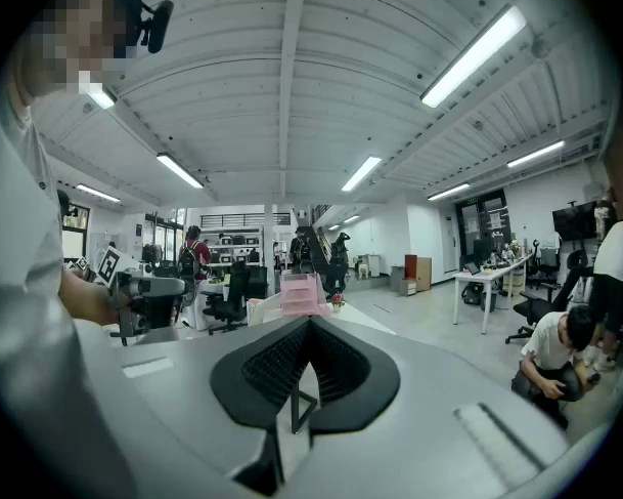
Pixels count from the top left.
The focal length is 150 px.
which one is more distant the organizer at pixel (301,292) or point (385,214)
point (385,214)

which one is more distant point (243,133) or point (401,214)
point (401,214)

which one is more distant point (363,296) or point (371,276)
point (371,276)

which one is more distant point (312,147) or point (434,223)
point (434,223)

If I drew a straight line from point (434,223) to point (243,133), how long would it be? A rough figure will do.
about 5.3 m

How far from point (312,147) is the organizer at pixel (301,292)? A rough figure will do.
about 2.3 m

